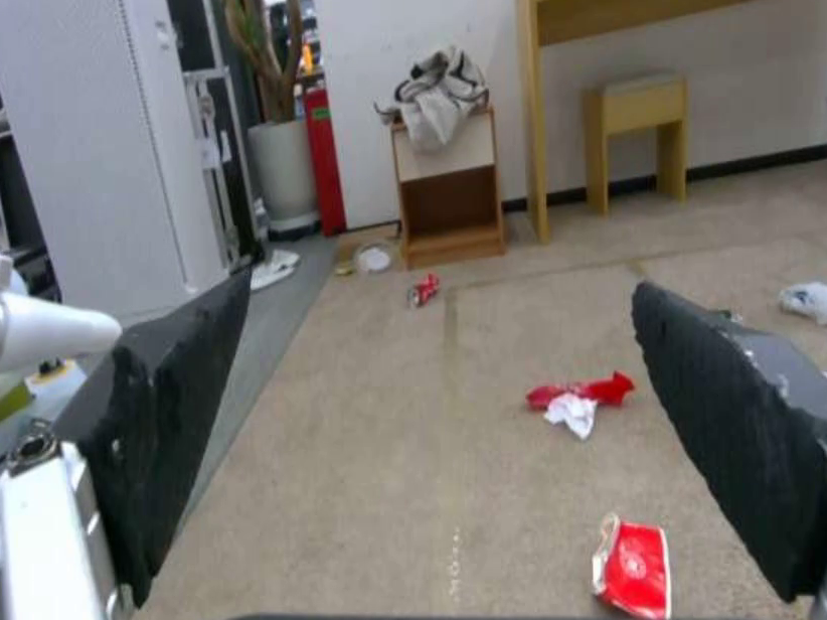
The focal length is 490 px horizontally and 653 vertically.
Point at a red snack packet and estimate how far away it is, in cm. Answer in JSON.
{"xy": [634, 567], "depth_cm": 70.2}
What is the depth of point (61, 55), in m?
1.60
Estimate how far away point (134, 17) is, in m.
1.59
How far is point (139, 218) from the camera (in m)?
1.74
